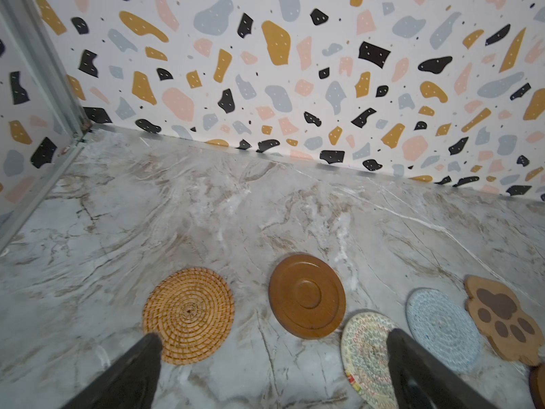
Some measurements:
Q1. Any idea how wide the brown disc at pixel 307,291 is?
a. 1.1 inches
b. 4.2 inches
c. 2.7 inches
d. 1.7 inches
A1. b. 4.2 inches

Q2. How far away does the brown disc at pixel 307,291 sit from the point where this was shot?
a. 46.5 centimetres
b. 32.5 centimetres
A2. b. 32.5 centimetres

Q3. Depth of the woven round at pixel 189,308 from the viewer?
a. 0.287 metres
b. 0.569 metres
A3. a. 0.287 metres

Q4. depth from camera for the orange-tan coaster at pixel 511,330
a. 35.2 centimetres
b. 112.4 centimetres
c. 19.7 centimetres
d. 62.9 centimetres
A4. a. 35.2 centimetres

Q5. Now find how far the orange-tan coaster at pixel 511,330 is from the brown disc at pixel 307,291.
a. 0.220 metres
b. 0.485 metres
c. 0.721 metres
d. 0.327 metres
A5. d. 0.327 metres

